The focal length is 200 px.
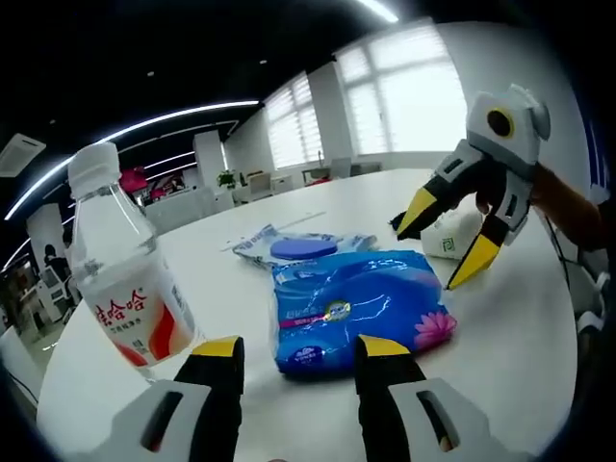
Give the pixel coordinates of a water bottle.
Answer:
(120,279)

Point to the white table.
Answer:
[520,346]

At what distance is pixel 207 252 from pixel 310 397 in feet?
1.246

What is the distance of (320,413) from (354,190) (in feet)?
2.653

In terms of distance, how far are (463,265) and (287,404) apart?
15.6 cm

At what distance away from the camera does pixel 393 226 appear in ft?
1.148

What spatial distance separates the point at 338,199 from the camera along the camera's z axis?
668mm

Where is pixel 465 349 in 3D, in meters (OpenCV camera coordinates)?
(0.123, 0.081, 0.103)

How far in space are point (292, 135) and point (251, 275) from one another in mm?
4230

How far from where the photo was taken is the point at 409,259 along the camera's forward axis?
0.143 metres

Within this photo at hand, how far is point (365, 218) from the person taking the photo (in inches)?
17.22

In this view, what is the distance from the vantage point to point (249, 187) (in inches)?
120.16

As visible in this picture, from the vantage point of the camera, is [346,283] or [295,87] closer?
[346,283]

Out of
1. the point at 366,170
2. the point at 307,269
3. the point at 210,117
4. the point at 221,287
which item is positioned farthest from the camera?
the point at 210,117

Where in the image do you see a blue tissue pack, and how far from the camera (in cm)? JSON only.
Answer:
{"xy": [356, 308], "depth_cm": 13.4}

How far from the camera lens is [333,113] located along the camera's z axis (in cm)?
277.8

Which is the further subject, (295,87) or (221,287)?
(295,87)

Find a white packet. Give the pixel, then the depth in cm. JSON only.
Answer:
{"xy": [452, 241], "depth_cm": 19.7}

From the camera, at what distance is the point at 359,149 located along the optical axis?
8.934 feet

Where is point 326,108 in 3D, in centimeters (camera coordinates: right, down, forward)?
(36.9, -224.3, 284.1)

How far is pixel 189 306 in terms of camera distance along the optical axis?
229 millimetres
